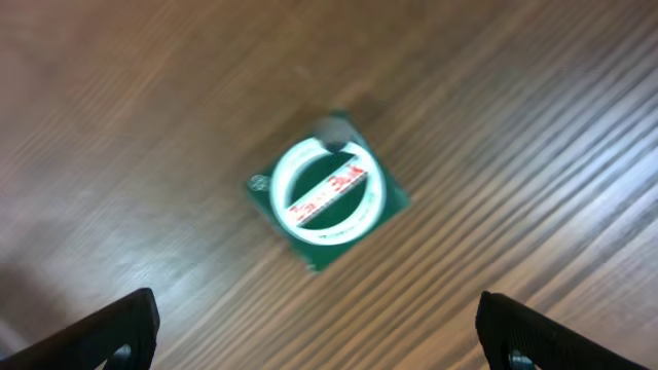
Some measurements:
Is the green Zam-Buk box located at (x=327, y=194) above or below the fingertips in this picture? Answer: above
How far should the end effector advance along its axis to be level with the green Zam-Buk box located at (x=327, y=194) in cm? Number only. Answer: 8
